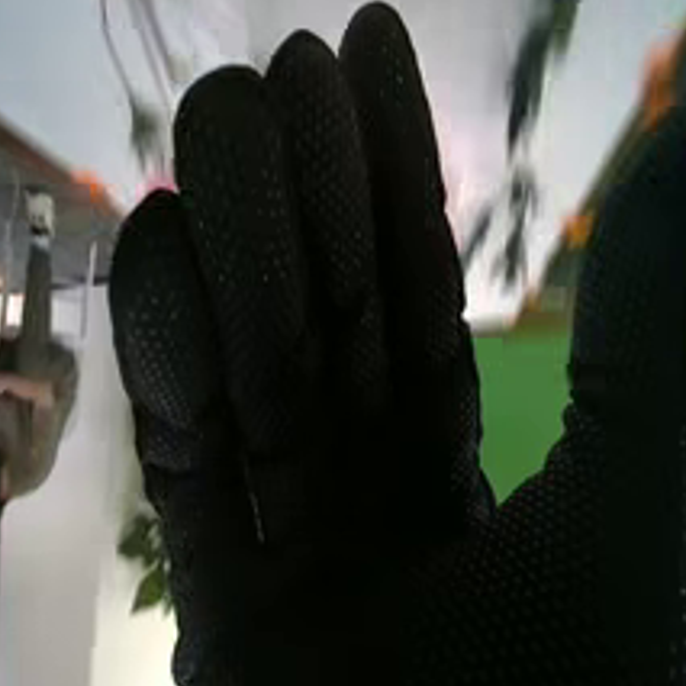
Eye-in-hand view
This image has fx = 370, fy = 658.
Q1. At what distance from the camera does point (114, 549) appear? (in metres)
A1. In this image, the depth of point (114, 549) is roughly 2.6 m.

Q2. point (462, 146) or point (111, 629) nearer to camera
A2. Of point (462, 146) and point (111, 629), the shallower in depth is point (462, 146).

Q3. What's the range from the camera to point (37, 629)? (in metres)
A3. Measured from the camera, point (37, 629) is 2.4 m away.

